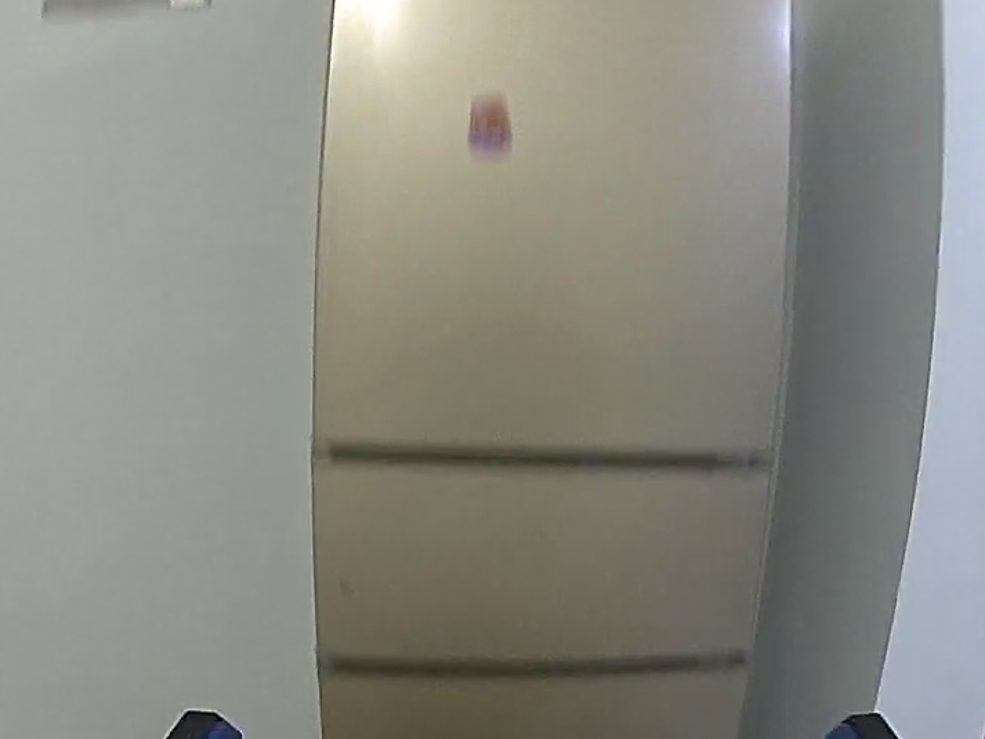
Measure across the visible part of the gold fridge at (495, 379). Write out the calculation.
Physical size ≈ 51.1 cm
Endpoints: (314, 375), (779, 387)
Size in pixels = √((779 - 314)² + (387 - 375)²) = 465 px
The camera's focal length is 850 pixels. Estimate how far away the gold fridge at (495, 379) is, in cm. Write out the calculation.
Distance from the camera = focal length · physical size / size in pixels = 850 · 51.1 / 465 = 93.4 cm
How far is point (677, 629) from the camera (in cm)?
97.5
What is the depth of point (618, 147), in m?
0.845
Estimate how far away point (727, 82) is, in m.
0.844
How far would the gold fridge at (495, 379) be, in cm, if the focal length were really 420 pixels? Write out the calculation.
Distance from the camera = focal length · physical size / size in pixels = 420 · 51.1 / 465 = 46.2 cm
